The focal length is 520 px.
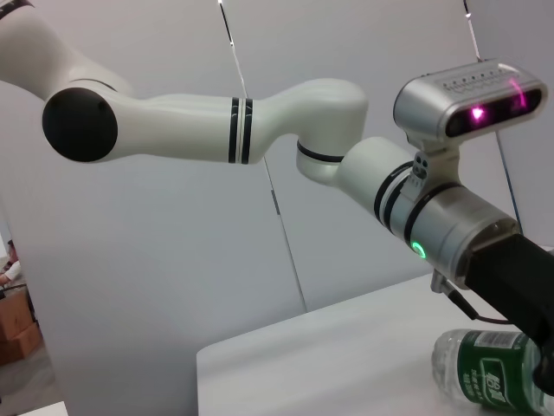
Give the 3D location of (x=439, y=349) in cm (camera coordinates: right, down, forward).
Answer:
(13.2, 11.9, 44.7)

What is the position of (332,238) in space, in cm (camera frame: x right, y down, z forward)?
(8.6, 5.1, 90.0)

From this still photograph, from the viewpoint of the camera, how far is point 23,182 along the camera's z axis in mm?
815

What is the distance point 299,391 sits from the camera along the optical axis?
1.885 feet

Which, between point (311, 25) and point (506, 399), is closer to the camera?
point (506, 399)

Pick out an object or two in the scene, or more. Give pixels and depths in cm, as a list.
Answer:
- bottle [489, 378]: 40.5 cm

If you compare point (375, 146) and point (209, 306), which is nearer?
point (375, 146)

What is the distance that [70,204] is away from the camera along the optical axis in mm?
827

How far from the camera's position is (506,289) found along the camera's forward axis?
0.363 meters

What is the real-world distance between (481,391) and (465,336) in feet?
0.147

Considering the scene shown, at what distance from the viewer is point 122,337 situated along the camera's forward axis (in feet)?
2.774

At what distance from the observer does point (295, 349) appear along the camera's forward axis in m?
0.711

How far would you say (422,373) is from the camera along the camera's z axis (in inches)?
21.17

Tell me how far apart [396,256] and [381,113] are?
9.81 inches

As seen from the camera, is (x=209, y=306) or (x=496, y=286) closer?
(x=496, y=286)

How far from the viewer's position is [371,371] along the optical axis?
1.885 ft

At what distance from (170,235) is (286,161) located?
226 mm

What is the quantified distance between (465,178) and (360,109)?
0.489 metres
